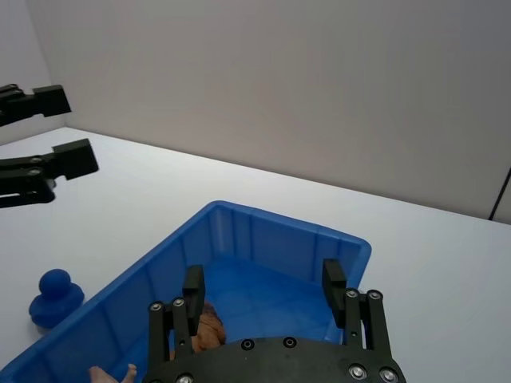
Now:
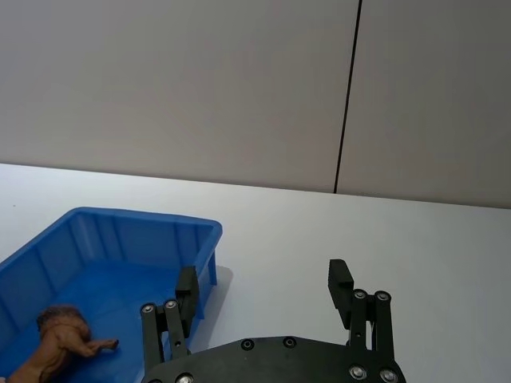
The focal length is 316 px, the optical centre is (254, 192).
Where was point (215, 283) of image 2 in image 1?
hidden
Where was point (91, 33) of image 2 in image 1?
[241, 25]
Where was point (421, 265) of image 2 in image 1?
out of view
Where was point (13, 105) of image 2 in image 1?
[160, 92]
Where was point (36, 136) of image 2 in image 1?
[174, 121]
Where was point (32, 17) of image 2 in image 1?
[190, 10]
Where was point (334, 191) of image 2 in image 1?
[489, 217]
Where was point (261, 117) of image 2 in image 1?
[412, 123]
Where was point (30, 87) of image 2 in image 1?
[177, 76]
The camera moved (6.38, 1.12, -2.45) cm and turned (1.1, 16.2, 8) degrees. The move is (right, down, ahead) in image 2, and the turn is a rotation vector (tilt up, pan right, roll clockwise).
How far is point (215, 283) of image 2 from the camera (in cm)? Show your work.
In image 1: hidden, so can't triangulate
Depth by eye: about 34.9 cm
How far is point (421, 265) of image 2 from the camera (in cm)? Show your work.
In image 1: out of view, so can't triangulate
Depth by eye: about 38.0 cm
